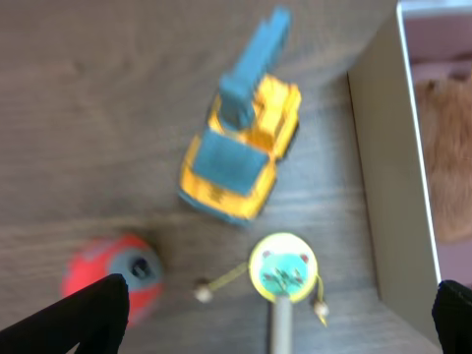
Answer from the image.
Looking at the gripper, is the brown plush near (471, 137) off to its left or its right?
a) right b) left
a
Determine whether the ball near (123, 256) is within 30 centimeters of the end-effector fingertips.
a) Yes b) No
a
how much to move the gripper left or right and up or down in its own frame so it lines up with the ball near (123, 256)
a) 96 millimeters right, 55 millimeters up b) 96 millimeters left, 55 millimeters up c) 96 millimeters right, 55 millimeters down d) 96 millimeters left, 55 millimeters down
d
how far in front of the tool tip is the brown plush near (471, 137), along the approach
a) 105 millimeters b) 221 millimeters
a
